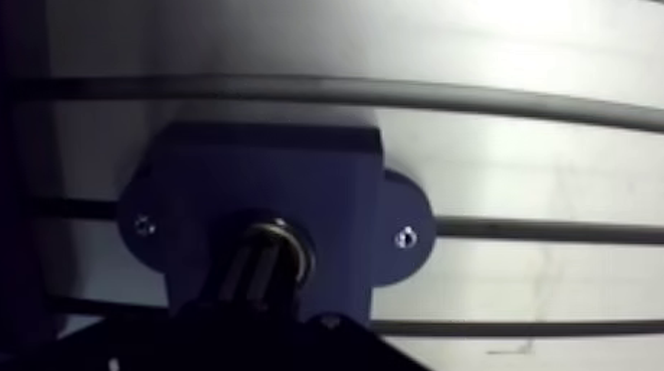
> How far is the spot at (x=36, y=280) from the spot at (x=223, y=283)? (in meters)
roughly 0.120 m
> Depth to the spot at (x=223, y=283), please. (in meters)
0.152 m from the camera.
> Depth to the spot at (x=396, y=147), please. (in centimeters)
Approximately 19.4 cm.
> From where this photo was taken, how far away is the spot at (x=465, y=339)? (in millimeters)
I'd estimate 229 mm.
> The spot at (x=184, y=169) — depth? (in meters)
Close to 0.172 m.
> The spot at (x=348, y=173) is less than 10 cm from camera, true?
no
